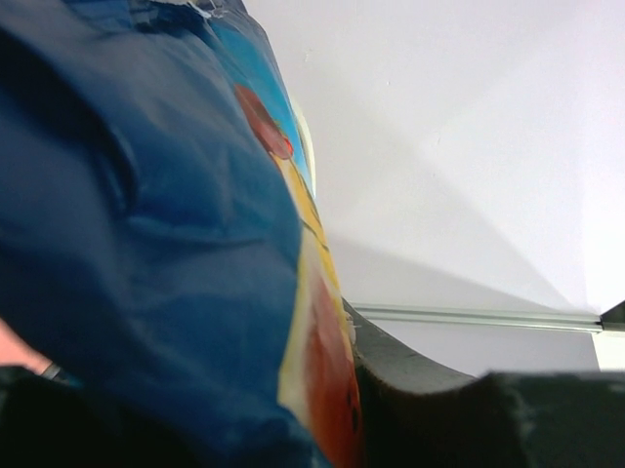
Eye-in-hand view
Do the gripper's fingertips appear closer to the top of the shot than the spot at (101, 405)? Yes.
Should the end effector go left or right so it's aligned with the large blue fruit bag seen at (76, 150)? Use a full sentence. To center on the large blue fruit bag seen at (76, 150), the arm must translate left.
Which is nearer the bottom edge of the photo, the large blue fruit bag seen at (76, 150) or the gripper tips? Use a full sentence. The gripper tips are closer to the bottom edge than the large blue fruit bag seen at (76, 150).
